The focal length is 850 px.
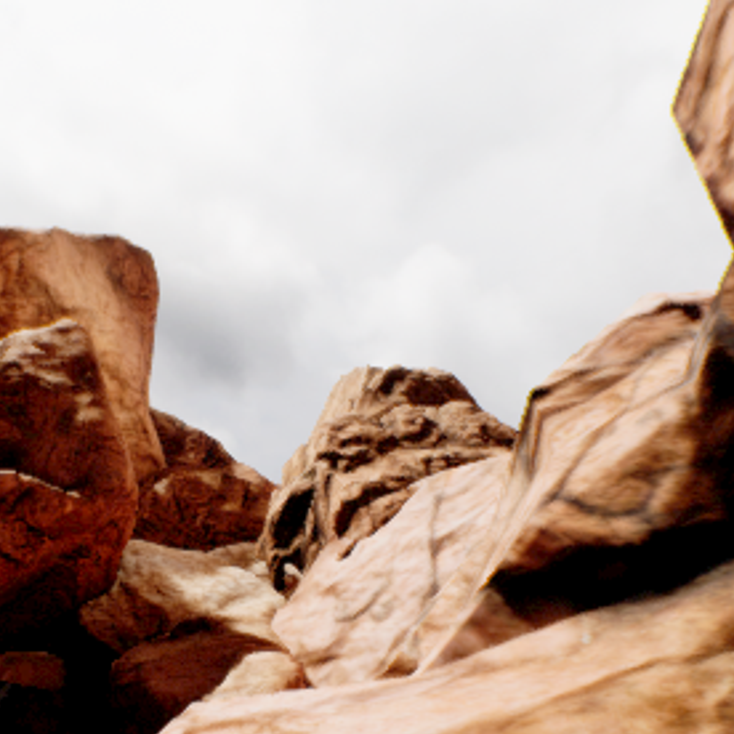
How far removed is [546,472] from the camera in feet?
33.1

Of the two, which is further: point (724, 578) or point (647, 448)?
point (647, 448)

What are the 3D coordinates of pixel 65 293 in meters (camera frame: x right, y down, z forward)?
(-15.44, -3.67, 42.90)

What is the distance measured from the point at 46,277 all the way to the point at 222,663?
25.0 meters

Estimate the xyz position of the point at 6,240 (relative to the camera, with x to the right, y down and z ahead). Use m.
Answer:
(-17.54, -6.07, 40.86)

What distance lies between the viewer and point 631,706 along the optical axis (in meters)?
6.53

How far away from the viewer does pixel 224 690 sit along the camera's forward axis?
75.8 feet

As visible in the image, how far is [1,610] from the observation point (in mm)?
26880

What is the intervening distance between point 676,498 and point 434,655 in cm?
272

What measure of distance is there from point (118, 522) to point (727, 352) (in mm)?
23667

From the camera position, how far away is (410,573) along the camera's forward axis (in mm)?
26340

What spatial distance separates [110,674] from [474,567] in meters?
19.2

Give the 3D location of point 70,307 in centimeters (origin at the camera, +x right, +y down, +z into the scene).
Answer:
(-1521, -301, 4293)

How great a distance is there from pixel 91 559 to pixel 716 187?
2520 centimetres

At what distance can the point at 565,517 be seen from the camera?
867 cm

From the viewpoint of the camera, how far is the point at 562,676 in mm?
7313

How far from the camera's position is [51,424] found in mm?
27491

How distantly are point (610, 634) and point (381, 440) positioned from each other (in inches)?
1083

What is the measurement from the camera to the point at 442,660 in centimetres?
829
